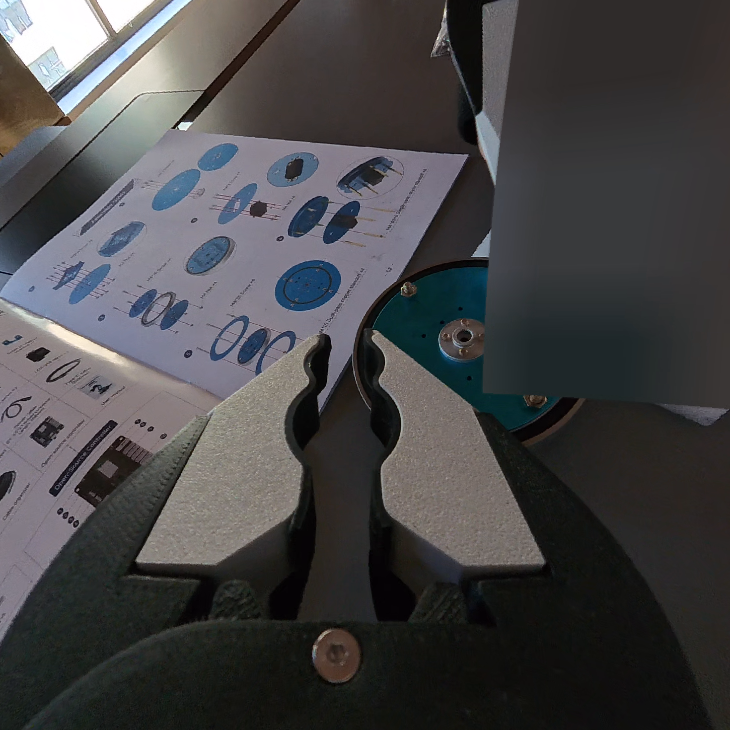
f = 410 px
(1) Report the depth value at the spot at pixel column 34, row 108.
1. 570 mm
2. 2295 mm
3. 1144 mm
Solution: 2. 2295 mm
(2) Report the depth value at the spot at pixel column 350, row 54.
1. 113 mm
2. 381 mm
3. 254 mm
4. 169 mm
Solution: 2. 381 mm
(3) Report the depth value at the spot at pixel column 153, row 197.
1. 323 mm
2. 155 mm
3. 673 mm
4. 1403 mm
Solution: 1. 323 mm
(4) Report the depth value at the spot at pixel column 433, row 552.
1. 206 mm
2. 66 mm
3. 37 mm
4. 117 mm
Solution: 2. 66 mm
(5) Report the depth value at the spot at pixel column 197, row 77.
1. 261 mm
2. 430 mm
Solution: 2. 430 mm
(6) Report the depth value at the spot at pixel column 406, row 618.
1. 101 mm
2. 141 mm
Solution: 2. 141 mm
